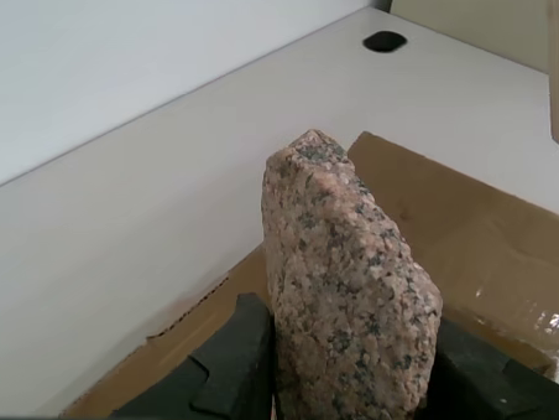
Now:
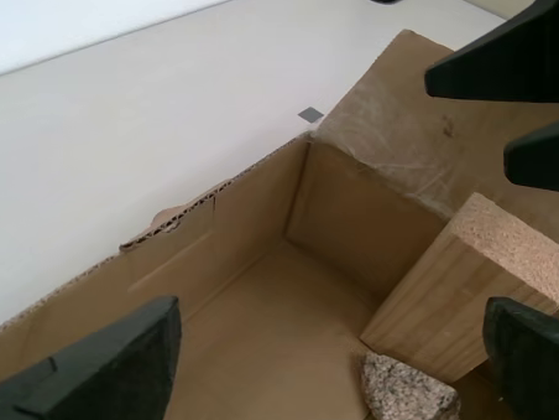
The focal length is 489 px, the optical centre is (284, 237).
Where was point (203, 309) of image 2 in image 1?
hidden
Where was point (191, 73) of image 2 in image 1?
[208, 144]
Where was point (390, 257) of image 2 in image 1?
hidden
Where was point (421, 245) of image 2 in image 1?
hidden
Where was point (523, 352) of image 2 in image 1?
on the gripper
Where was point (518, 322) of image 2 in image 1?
on the gripper
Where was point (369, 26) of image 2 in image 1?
[368, 79]
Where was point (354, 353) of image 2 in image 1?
hidden
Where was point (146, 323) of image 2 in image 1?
on the gripper
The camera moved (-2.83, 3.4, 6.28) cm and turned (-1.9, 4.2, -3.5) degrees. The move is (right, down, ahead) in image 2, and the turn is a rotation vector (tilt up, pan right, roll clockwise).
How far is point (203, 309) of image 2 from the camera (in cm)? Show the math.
In image 1: hidden, so can't triangulate
Estimated depth ≈ 32.2 cm
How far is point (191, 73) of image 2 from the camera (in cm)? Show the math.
In image 1: (208, 144)
Lens distortion: small
Without the rotation = (208, 144) rotated by (1.9, -4.2, 3.5) degrees = (177, 120)
Parallax in y = 120 - 73 = 47 px
Pixels from centre = 120 - 237 = -117 px
Depth = (focal length · move down - pixels from centre · move ahead) / parallax = (489 · 3.4 - (-117) · 6.28) / 47 = (1662.6 - (-734.76)) / 47 = 2397.36 / 47 = 51.0 cm
